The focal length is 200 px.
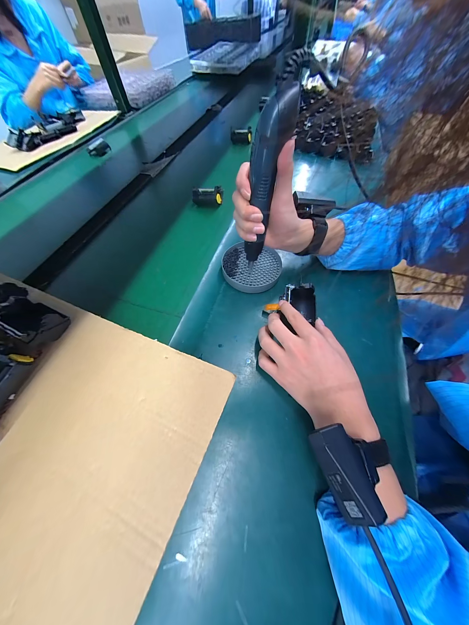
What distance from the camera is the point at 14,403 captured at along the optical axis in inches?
9.04

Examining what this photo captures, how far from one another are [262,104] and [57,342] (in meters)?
1.107

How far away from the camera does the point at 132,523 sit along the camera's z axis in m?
0.174

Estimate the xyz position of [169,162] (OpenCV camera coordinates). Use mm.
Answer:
(-210, -483, 633)

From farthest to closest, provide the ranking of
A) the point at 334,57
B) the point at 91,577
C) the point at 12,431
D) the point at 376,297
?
the point at 334,57 → the point at 376,297 → the point at 12,431 → the point at 91,577

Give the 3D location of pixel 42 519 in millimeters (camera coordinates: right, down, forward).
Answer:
(-171, 185, 176)

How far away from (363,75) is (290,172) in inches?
40.51

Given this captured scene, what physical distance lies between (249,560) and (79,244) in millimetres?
590

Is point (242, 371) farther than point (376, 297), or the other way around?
point (376, 297)

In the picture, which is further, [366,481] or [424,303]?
[424,303]

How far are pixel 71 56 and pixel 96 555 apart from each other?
180.4cm

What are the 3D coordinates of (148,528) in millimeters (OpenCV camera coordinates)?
(-76, 189, 172)

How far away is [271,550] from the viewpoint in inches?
8.14

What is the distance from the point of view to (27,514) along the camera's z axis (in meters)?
0.179

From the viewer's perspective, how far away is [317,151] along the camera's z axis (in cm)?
61.4

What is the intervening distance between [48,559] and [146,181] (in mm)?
722

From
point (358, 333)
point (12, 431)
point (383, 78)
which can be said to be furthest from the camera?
point (383, 78)

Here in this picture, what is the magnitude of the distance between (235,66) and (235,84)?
0.117 meters

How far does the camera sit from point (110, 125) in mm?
766

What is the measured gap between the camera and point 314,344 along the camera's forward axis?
0.798ft

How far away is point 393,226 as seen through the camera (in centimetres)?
33.0

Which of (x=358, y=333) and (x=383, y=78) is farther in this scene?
(x=383, y=78)

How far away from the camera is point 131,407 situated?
0.223 metres
